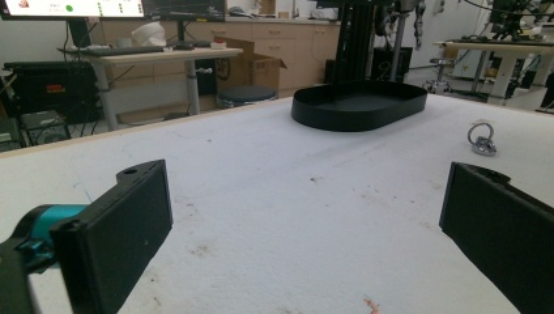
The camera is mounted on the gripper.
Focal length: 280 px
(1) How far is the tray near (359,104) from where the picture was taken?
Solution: It's 0.55 metres away.
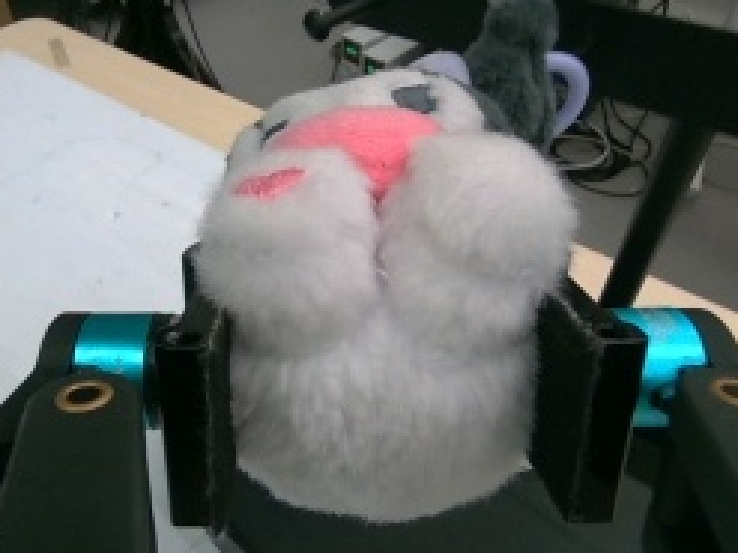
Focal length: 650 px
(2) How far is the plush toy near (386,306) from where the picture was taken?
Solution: It's 0.09 metres away.
